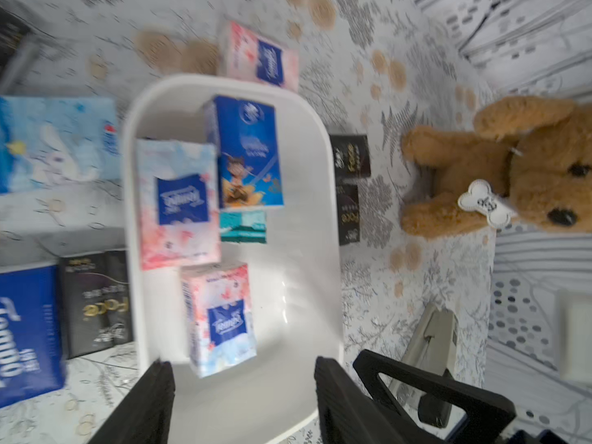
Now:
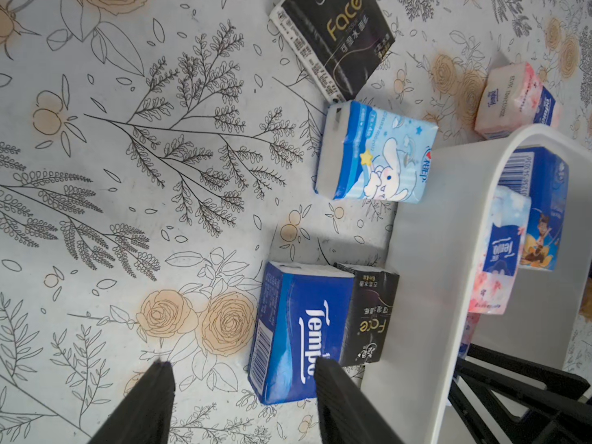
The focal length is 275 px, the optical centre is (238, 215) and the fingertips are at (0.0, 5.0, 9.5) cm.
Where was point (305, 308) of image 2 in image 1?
out of view
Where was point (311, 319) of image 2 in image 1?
out of view
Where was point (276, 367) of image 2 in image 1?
out of view
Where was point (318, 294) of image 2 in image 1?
out of view
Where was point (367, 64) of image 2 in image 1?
out of view
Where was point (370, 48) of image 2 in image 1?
out of view
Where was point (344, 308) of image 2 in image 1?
[42, 299]
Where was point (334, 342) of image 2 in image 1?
[36, 335]
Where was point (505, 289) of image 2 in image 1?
[201, 236]
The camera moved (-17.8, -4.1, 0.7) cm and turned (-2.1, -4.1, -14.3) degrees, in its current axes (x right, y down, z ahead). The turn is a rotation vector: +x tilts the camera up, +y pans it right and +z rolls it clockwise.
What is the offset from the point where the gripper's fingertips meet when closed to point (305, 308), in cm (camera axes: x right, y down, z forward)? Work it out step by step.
In image 1: out of view, so can't triangulate
Estimated depth ≈ 15.4 cm
Right of the camera ≈ 3.7 cm
Down from the camera ≈ 4.9 cm
Offset = (right, down, depth) − fingertips = (3.7, 4.9, 15.4) − (0.0, 5.0, 9.5) = (3.7, -0.1, 5.9) cm
Between the fingers? no
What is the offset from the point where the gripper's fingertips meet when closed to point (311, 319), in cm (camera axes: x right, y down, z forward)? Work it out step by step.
In image 1: out of view, so can't triangulate
Estimated depth ≈ 15.7 cm
Right of the camera ≈ 4.2 cm
Down from the camera ≈ 5.6 cm
Offset = (right, down, depth) − fingertips = (4.2, 5.6, 15.7) − (0.0, 5.0, 9.5) = (4.2, 0.6, 6.2) cm
Between the fingers? no
